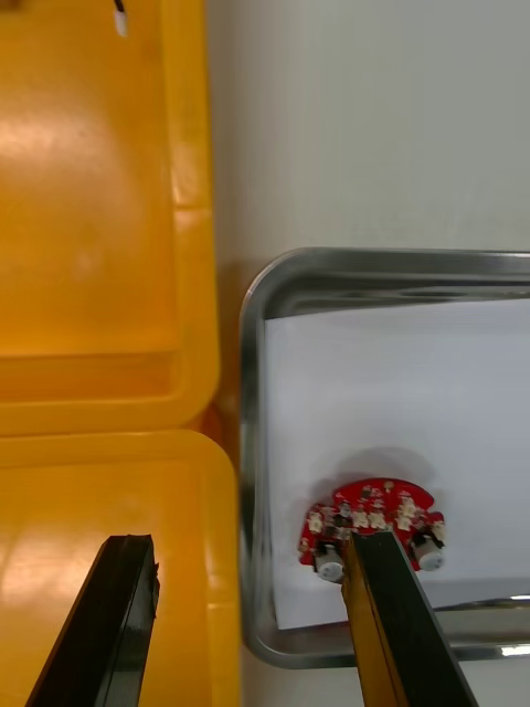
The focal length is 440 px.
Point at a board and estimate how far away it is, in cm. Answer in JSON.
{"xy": [377, 514], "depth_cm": 26.7}
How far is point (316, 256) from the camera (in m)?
0.216
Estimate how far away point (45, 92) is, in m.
0.217
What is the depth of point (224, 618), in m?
0.213
